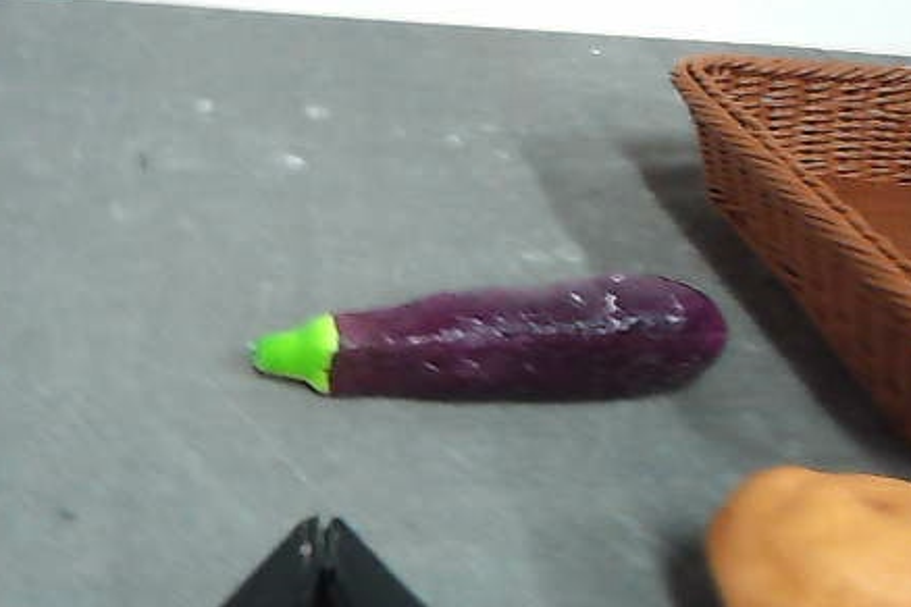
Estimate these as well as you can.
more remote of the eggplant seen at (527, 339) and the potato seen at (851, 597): the eggplant
